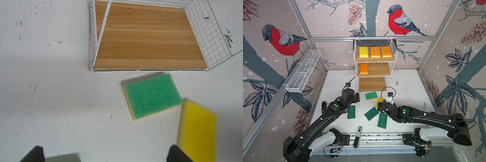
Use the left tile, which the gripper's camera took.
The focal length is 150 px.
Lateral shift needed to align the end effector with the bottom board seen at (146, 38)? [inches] right by 4.3 inches
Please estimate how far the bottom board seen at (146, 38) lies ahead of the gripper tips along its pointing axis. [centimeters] 30.8 centimeters
